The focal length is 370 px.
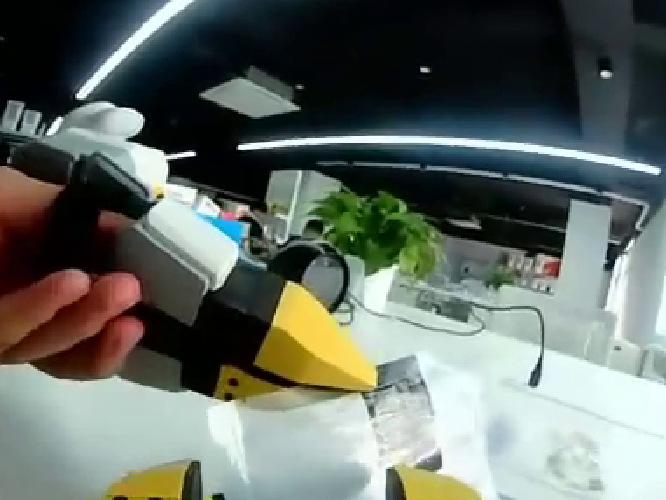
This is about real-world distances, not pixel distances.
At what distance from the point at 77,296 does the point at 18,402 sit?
160mm

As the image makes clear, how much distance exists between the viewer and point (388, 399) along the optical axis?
0.424 feet

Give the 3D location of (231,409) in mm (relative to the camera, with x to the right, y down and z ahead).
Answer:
(-33, 53, 111)

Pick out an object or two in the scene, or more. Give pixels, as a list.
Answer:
- clear sheet (313,481)

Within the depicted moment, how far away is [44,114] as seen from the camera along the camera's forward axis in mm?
4008

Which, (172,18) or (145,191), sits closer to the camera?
(145,191)

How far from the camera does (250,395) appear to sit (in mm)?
120

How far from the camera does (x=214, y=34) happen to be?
300.3 centimetres

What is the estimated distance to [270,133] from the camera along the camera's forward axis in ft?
16.19

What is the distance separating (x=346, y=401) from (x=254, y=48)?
12.358 feet

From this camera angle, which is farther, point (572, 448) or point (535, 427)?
point (535, 427)

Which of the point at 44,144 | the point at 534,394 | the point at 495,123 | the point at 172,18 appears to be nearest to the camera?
the point at 44,144

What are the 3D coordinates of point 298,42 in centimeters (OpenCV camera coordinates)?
(-28.8, -192.2, 302.4)

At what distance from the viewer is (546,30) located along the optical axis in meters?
1.99

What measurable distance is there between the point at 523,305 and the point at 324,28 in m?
2.74

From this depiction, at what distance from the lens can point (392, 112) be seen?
393.8cm

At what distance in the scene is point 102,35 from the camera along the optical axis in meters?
2.88

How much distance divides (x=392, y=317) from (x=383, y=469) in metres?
0.81
